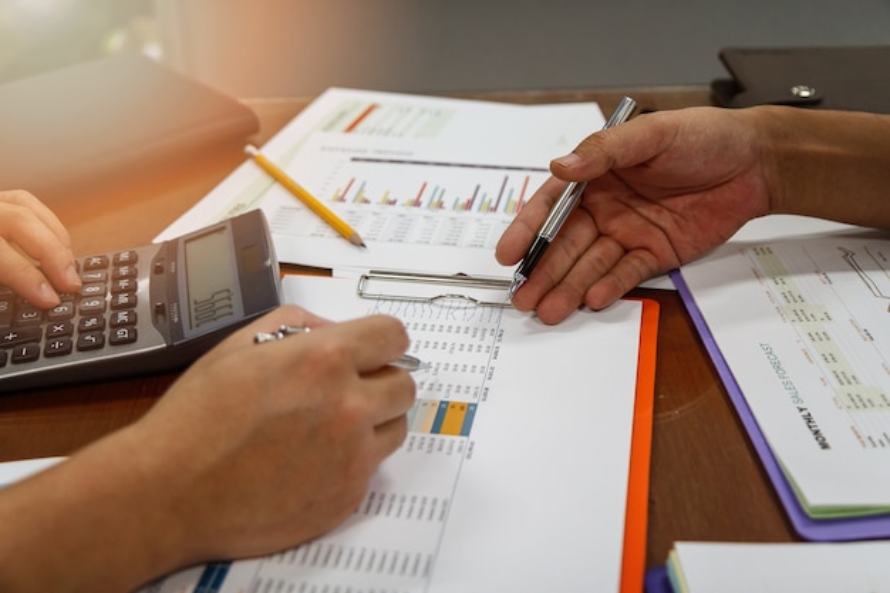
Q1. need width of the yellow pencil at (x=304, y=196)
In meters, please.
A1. I'd estimate 0.007m.

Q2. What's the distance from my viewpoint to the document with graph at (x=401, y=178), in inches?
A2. Roughly 32.6in from the viewpoint.

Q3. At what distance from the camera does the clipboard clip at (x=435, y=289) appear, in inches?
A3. Maybe 27.8in.

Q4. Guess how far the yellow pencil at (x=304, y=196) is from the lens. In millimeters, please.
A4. Estimated at 799mm.

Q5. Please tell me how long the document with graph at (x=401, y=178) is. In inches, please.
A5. Somewhere around 12.3in.

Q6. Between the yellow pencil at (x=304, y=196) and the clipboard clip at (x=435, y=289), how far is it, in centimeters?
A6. They're about 14.0cm apart.

